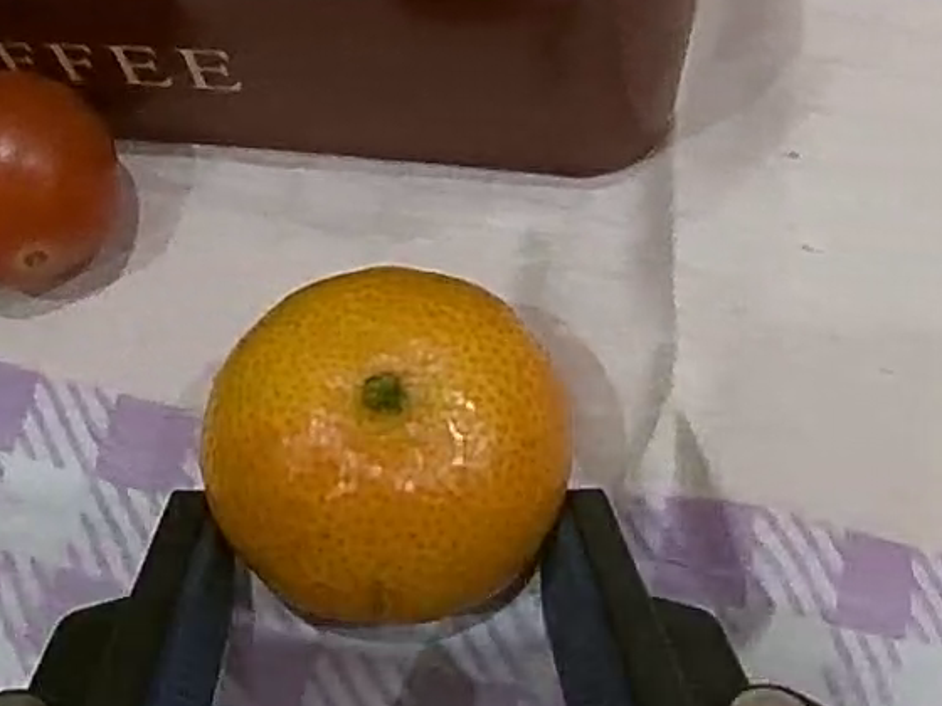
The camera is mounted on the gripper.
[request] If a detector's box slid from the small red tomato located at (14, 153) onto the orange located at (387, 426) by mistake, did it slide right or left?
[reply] Right
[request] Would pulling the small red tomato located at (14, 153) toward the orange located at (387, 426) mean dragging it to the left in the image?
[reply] No
